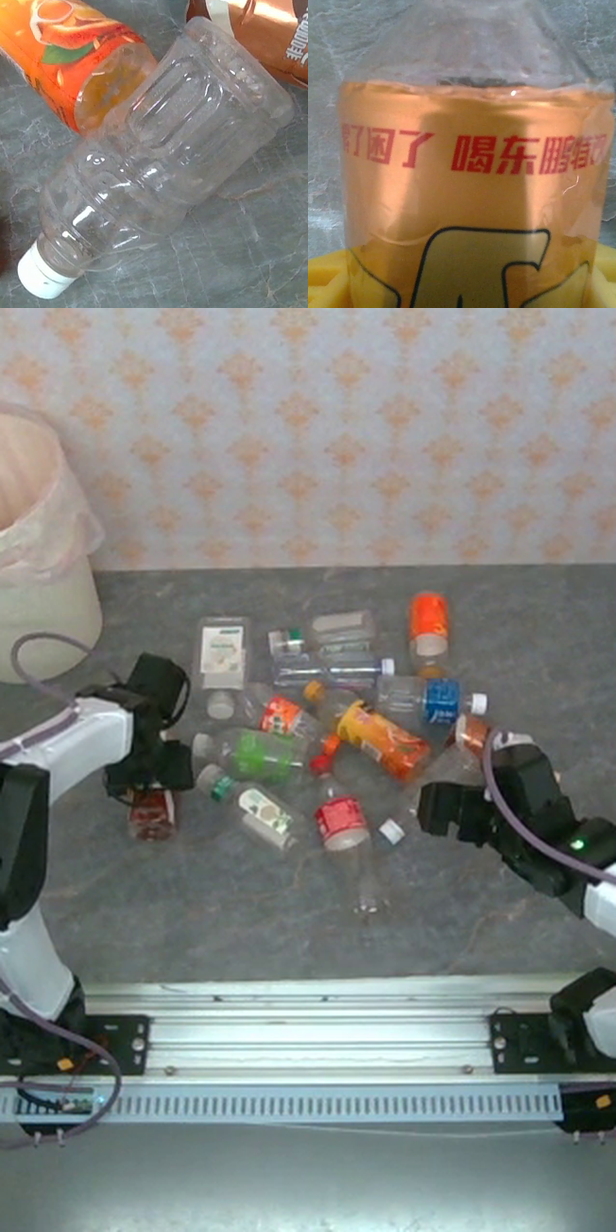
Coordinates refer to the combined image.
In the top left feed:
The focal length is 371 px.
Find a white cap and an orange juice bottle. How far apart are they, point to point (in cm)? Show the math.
White cap: at (43, 274), depth ~ 19.0 cm
Orange juice bottle: at (49, 29), depth ~ 19.2 cm
Difference in the image plane ~ 12.7 cm
Depth difference = 19.2 - 19.0 = 0.2 cm
Total distance = sqrt(difference in the image plane**2 + depth difference**2) = sqrt(12.7**2 + 0.2**2) = 12.7 cm
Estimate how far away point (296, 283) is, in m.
0.19
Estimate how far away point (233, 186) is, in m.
0.21
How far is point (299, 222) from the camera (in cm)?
19.4
